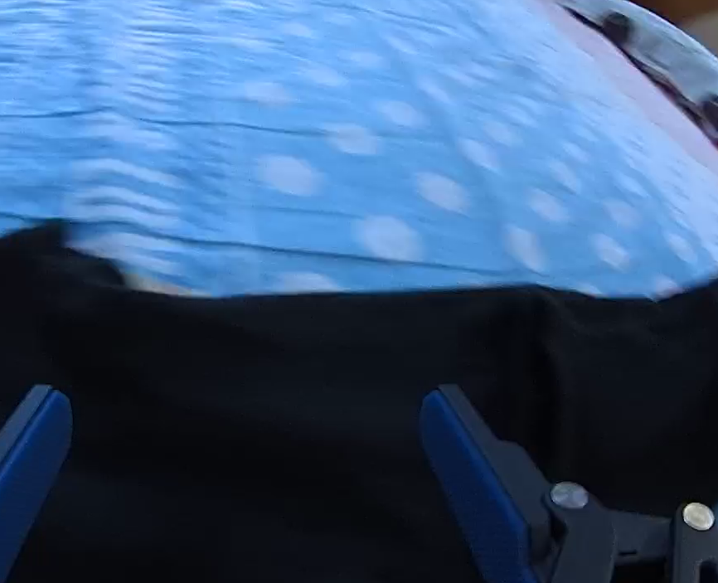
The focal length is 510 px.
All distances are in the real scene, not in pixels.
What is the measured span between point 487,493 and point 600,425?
14.1cm

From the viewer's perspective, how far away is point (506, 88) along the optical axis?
1.407 feet

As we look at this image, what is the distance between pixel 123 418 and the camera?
0.134 m

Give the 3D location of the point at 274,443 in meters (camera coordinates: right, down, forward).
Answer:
(-0.024, 0.046, 0.147)

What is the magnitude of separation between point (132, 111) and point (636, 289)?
1.068ft

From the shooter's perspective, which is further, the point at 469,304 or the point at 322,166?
the point at 322,166

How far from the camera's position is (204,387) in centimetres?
14.9

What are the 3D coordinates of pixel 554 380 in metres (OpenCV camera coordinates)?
(0.080, 0.036, 0.193)

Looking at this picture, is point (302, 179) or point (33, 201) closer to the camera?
point (33, 201)

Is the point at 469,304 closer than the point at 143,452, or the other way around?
the point at 143,452

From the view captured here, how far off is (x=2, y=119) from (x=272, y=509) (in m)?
0.216

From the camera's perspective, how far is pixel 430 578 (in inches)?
5.58

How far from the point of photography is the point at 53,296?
141 mm

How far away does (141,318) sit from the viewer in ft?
0.490

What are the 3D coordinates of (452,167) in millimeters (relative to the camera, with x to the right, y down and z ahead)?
(59, -73, 301)

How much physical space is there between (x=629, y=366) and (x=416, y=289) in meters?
0.110

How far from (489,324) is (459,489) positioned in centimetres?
11.9

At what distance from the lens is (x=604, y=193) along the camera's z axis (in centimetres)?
36.5

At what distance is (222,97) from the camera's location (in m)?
0.265

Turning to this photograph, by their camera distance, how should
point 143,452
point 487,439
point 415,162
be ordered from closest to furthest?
point 487,439 → point 143,452 → point 415,162

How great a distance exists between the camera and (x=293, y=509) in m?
0.139

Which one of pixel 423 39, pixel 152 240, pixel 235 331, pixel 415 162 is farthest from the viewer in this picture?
pixel 423 39

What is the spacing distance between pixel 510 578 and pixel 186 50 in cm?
32.5
